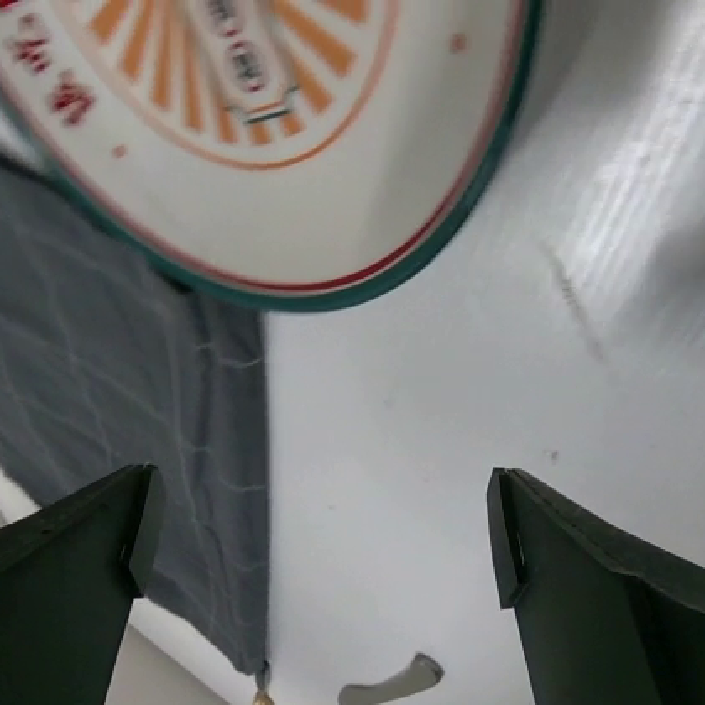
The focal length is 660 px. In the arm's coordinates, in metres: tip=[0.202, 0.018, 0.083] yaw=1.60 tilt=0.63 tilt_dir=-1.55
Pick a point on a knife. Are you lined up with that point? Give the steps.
Knife: at (388, 685)
Going straight down, the gripper lands at: (481, 308)
Error right in the image ≈ -0.009 m
Error up in the image ≈ -0.339 m
Image right, in the arm's axes = (cos(yaw), sin(yaw)) = (cos(1.60), sin(1.60)) = (-0.029, 1.000)
Image up, in the arm's axes = (-sin(yaw), cos(yaw)) = (-1.000, -0.029)
Move = error right × image right + error up × image up = -0.009 × (-0.029, 1.000) + (-0.339) × (-1.000, -0.029) = (0.339, 0.001) m
Goal = tip + move = (0.202, 0.018) + (0.339, 0.001) = (0.541, 0.019) m
Length of the move = √(0.339² + 0.001²) = 0.339 m
Lined up (within 0.02 m)? 0.339 ≥ 0.02, so no
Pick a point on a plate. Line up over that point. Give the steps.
Plate: at (252, 151)
Going straight down, the gripper lands at: (481, 308)
Error right in the image ≈ -0.075 m
Error up in the image ≈ 0.027 m
Image right, in the arm's axes = (cos(yaw), sin(yaw)) = (cos(1.60), sin(1.60)) = (-0.029, 1.000)
Image up, in the arm's axes = (-sin(yaw), cos(yaw)) = (-1.000, -0.029)
Move = error right × image right + error up × image up = -0.075 × (-0.029, 1.000) + 0.027 × (-1.000, -0.029) = (-0.025, -0.076) m
Goal = tip + move = (0.202, 0.018) + (-0.025, -0.076) = (0.177, -0.058) m
Length of the move = √((-0.025)² + (-0.076)²) = 0.080 m
Already lined up (within 0.02 m)? 0.080 ≥ 0.02, so no
